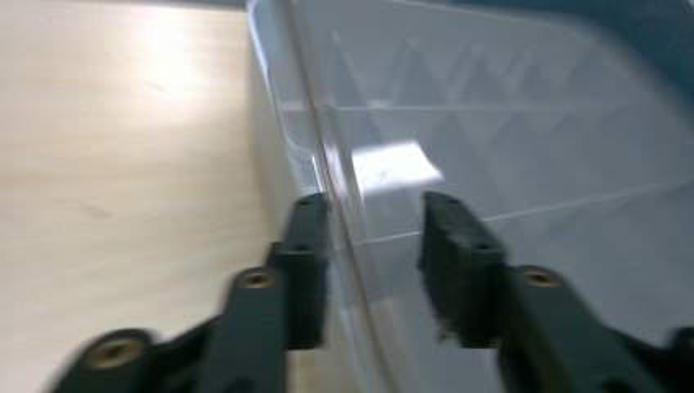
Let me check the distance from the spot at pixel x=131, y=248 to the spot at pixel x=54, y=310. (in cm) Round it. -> approx 4 centimeters
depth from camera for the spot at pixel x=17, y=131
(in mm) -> The depth is 198 millimeters.
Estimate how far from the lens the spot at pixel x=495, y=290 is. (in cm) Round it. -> That's 7 centimeters.
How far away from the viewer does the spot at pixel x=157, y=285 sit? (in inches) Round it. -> About 7 inches from the camera.
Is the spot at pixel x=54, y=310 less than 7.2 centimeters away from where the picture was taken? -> No
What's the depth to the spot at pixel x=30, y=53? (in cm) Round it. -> About 23 centimeters from the camera.
